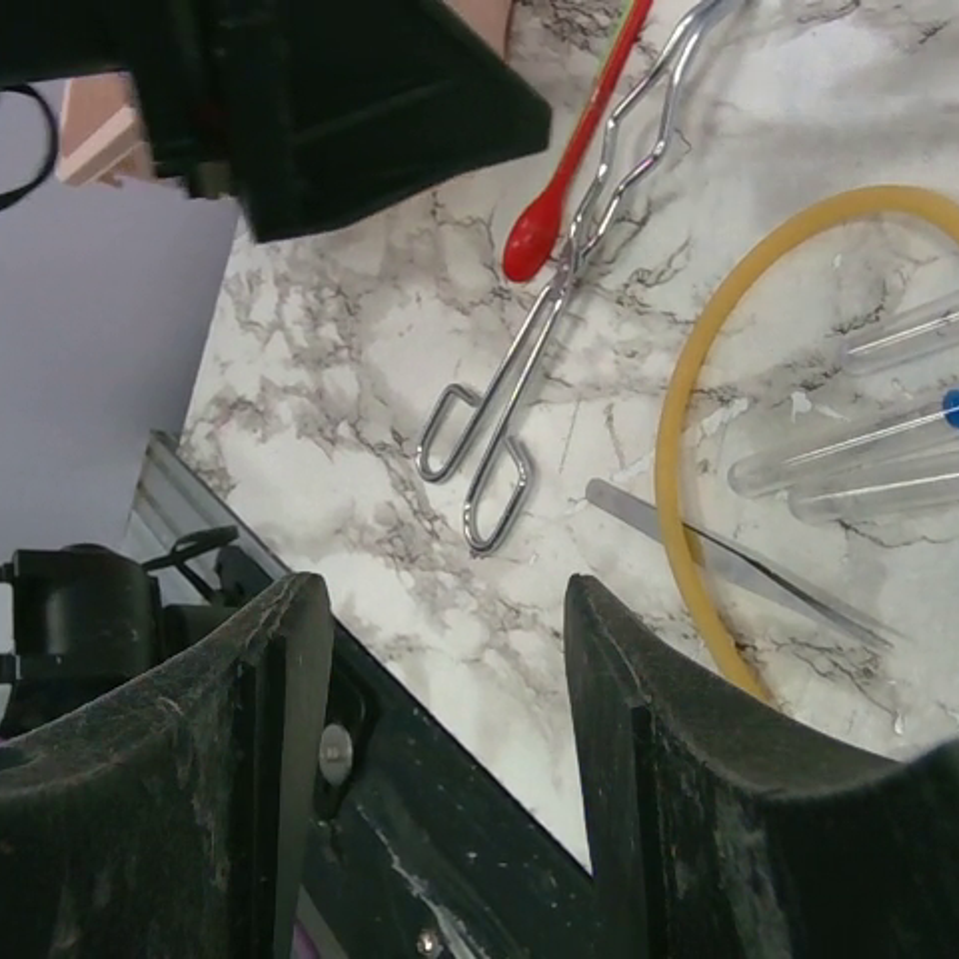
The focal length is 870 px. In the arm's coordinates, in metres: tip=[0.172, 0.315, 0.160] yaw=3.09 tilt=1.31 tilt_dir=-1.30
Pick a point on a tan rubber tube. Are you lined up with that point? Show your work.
Tan rubber tube: pixel (866, 200)
Spot straight below the gripper: (865, 645)
Gap right in the picture ≈ 0.023 m
Gap up in the picture ≈ 0.124 m
Picture right, in the arm's axes = (cos(yaw), sin(yaw)) = (cos(3.09), sin(3.09)) = (-0.999, 0.052)
Picture up, in the arm's axes = (-sin(yaw), cos(yaw)) = (-0.052, -0.999)
Move = gap right · picture right + gap up · picture up = 0.023 · (-0.999, 0.052) + 0.124 · (-0.052, -0.999) = (-0.029, -0.123) m
New position = tip + move = (0.172, 0.315) + (-0.029, -0.123) = (0.143, 0.192) m
Distance to move = √((-0.029)² + (-0.123)²) = 0.126 m
Lined up (within 0.02 m)? 0.126 ≥ 0.02, so no
